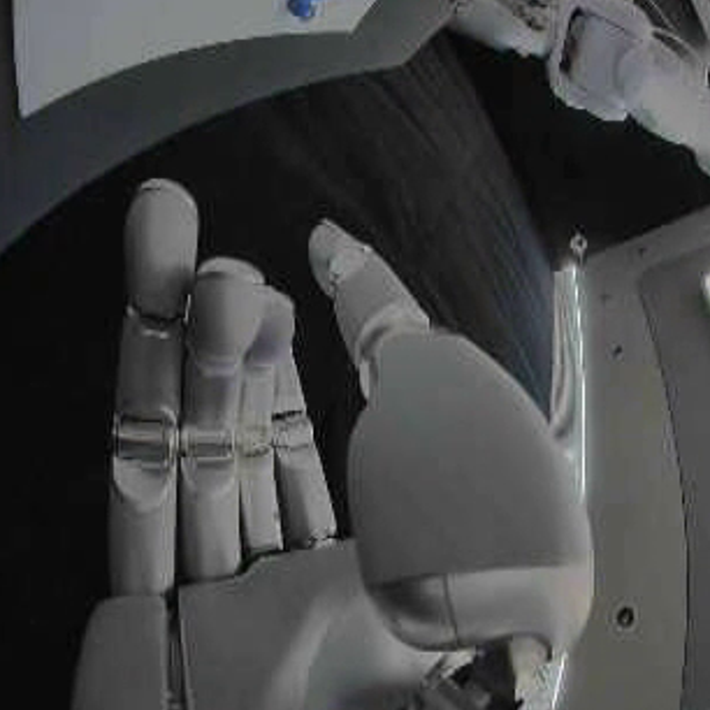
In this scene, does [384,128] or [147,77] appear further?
[384,128]

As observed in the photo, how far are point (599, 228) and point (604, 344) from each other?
113.9 cm

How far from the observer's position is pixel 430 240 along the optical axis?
50.95 inches

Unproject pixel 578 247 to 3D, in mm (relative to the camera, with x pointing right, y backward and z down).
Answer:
(2431, -2833, -939)

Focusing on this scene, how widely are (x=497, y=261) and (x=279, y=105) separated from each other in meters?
1.561

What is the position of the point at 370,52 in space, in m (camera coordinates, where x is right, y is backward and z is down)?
(0.033, -0.466, -0.438)

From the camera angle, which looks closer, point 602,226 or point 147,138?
point 147,138

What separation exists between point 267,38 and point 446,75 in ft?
6.925

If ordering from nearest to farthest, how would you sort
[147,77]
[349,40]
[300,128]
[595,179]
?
[147,77] < [349,40] < [300,128] < [595,179]

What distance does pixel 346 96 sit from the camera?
1023mm

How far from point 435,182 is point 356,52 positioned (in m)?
1.078

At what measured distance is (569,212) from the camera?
2.681 m

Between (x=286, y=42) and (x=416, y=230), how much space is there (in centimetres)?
102.1

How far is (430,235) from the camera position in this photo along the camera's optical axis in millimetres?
1298

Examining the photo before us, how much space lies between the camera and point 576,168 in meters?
2.421

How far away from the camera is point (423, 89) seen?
148.0cm

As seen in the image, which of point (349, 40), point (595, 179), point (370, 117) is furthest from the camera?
point (595, 179)

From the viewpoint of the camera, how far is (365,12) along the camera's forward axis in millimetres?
317

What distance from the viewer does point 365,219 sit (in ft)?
3.340

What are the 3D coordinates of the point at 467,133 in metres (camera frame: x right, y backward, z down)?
(0.768, -1.842, -1.192)

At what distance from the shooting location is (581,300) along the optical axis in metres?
2.628

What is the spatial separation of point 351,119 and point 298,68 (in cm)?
79.1

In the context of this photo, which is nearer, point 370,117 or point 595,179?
point 370,117
